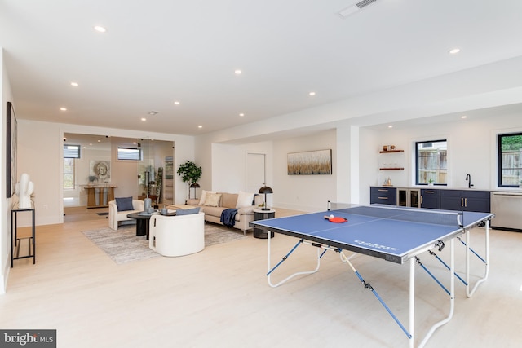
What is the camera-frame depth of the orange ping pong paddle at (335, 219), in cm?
300.8
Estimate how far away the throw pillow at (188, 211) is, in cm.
464.5
